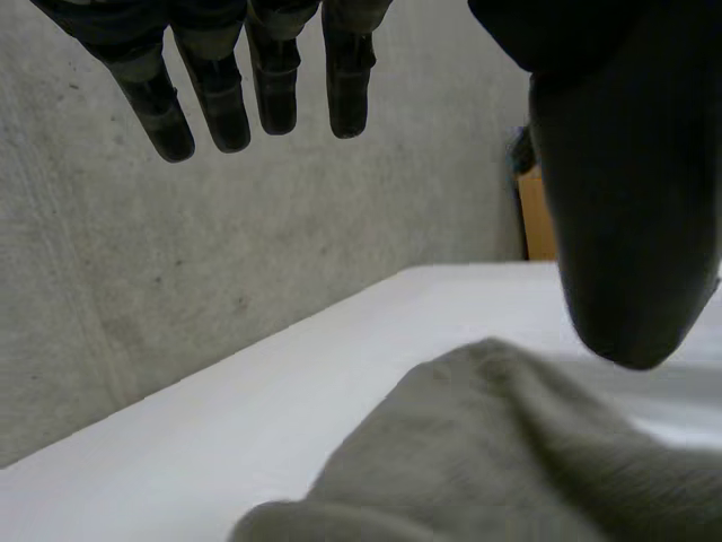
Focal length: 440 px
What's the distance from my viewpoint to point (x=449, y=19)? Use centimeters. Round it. 113 centimeters
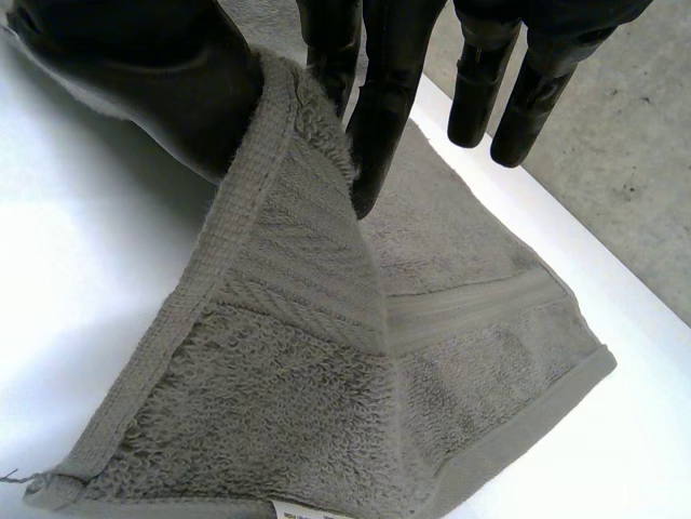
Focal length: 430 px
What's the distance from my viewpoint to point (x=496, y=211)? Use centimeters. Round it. 48 centimeters
